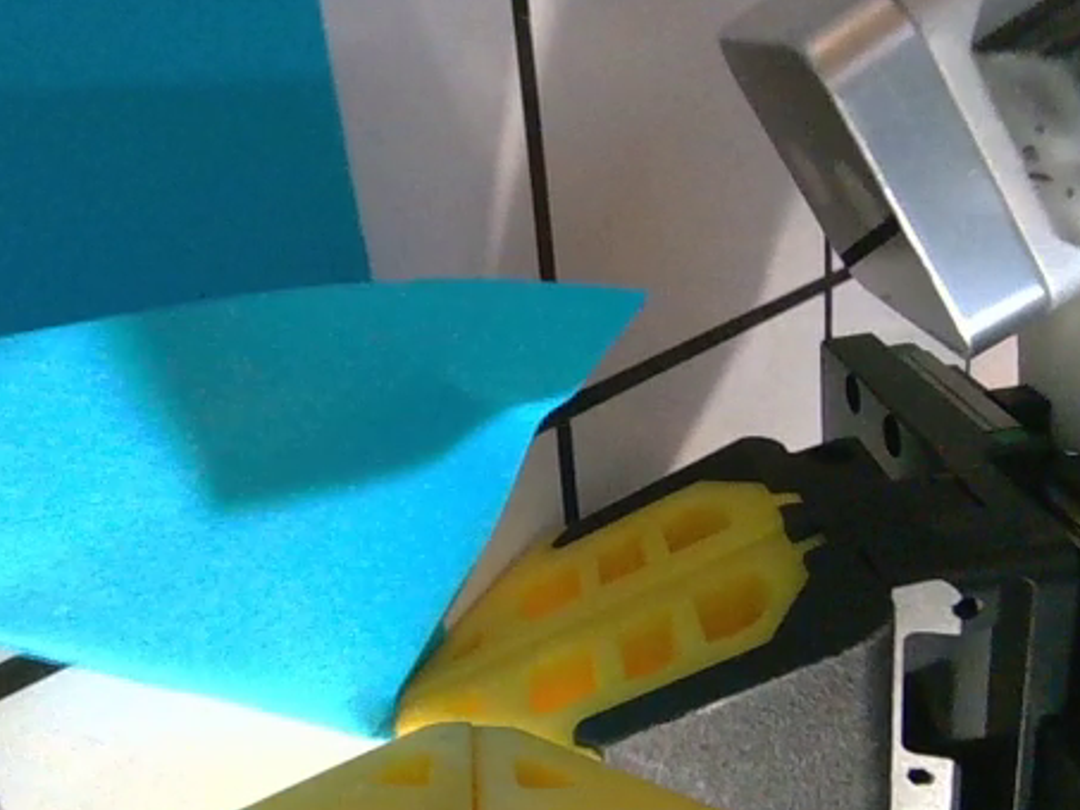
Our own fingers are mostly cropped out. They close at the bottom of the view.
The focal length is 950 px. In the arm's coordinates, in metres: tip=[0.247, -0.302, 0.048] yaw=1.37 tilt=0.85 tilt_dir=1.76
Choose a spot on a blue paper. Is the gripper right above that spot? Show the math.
Blue paper: pixel (232, 499)
Going straight down, the gripper lands at: (264, 674)
Error right in the image ≈ -0.006 m
Error up in the image ≈ 0.025 m
Image right, in the arm's axes = (cos(yaw), sin(yaw)) = (cos(1.37), sin(1.37)) = (0.199, 0.980)
Image up, in the arm's axes = (-sin(yaw), cos(yaw)) = (-0.980, 0.199)
Move = error right × image right + error up × image up = -0.006 × (0.199, 0.980) + 0.025 × (-0.980, 0.199) = (-0.026, -0.001) m
Goal = tip + move = (0.247, -0.302) + (-0.026, -0.001) = (0.221, -0.303) m
Length of the move = √((-0.026)² + (-0.001)²) = 0.026 m
Lined up (within 0.02 m)? 0.026 ≥ 0.02, so no
